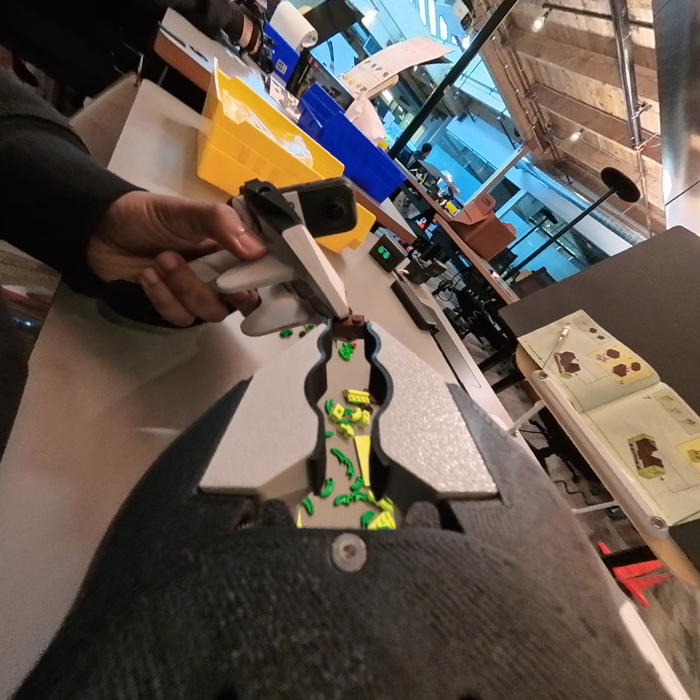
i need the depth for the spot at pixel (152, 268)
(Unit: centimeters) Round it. roughly 18 centimeters
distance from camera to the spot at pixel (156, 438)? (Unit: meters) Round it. roughly 0.18 meters
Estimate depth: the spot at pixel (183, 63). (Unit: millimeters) roughly 521 millimeters
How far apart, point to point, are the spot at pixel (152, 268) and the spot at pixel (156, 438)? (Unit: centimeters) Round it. roughly 11 centimeters
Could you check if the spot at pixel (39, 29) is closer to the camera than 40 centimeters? no
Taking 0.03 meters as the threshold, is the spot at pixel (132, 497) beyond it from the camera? yes
